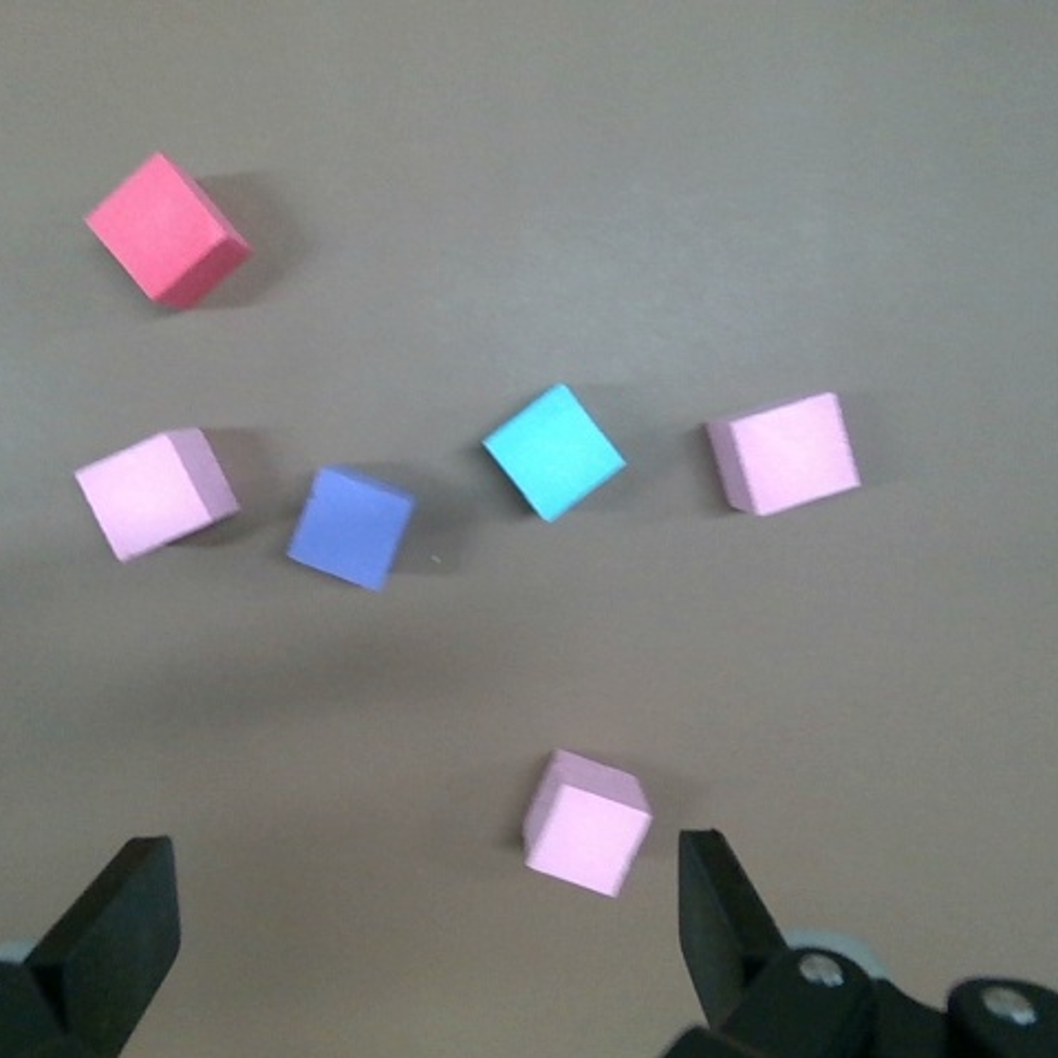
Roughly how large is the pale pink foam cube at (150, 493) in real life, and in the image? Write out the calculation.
Actual size ≈ 8.2 cm
Opposite edges: (97, 518), (219, 463)
Size in the image = √((219 − 97)² + (518 − 463)²) = 134 px
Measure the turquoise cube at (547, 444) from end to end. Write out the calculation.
Actual size ≈ 6.1 cm
Opposite edges: (522, 412), (586, 494)
Size in the image = √((586 − 522)² + (494 − 412)²) = 104 px
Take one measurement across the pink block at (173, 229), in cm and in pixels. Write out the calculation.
Actual size ≈ 6.3 cm
Opposite edges: (128, 270), (208, 198)
Size in the image = √((208 − 128)² + (270 − 198)²) = 108 px
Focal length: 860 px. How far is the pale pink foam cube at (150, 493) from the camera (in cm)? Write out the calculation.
Distance from the camera = focal length × actual size ÷ size in the image = 860 × 8.2 ÷ 134 = 52.6 cm
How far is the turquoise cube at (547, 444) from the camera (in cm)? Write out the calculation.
Distance from the camera = focal length × actual size ÷ size in the image = 860 × 6.1 ÷ 104 = 50.4 cm
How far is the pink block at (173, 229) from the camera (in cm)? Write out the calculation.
Distance from the camera = focal length × actual size ÷ size in the image = 860 × 6.3 ÷ 108 = 50.2 cm
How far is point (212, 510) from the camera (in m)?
0.520
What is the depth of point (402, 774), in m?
0.596
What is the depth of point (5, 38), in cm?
52.8
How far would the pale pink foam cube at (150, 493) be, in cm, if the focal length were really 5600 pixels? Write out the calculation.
Distance from the camera = focal length × actual size ÷ size in the image = 5600 × 8.2 ÷ 134 = 342.7 cm
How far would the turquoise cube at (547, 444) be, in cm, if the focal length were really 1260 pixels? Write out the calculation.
Distance from the camera = focal length × actual size ÷ size in the image = 1260 × 6.1 ÷ 104 = 73.9 cm
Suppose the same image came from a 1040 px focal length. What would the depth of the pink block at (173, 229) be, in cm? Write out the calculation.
Distance from the camera = focal length × actual size ÷ size in the image = 1040 × 6.3 ÷ 108 = 60.7 cm
